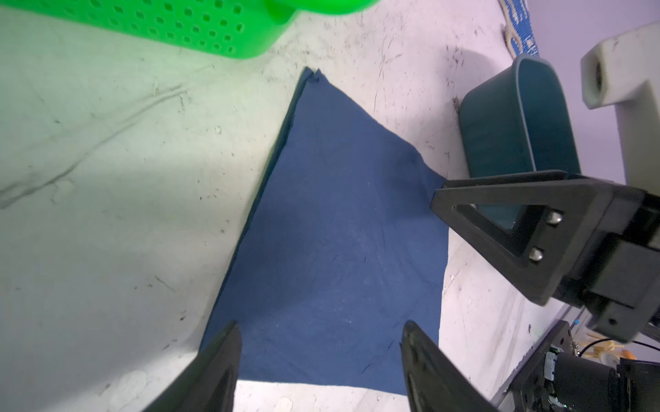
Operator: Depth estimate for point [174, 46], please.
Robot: 5.4 inches
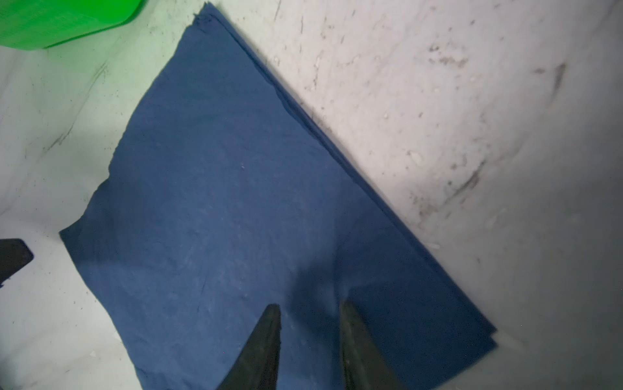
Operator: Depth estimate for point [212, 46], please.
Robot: 4.9 inches
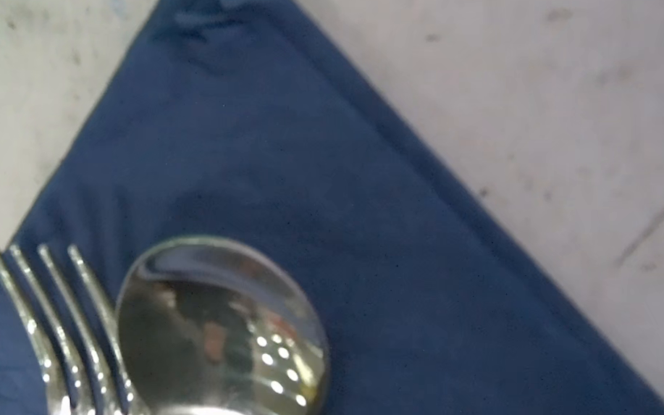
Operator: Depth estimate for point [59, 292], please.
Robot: 3.3 inches
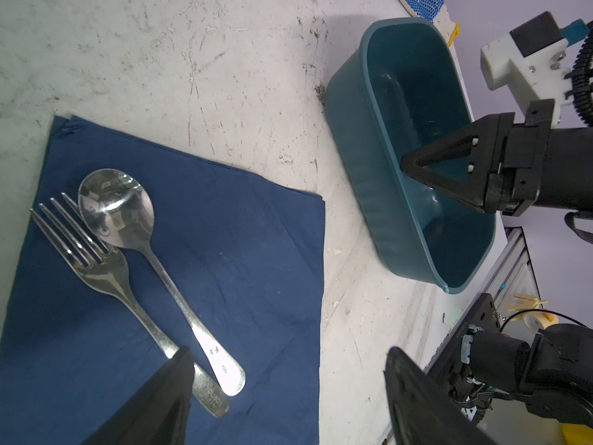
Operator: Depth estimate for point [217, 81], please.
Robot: 7.8 inches
